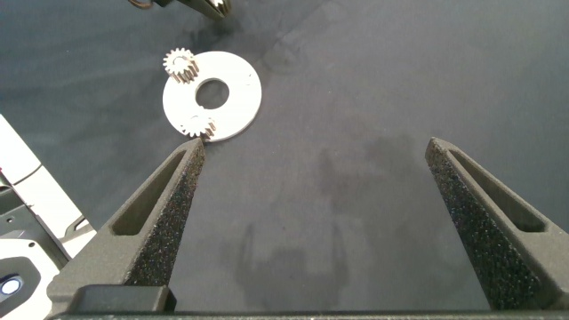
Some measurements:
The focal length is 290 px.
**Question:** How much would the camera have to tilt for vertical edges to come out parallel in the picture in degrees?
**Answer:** 74

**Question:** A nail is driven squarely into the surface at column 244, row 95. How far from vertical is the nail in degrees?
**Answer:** 0

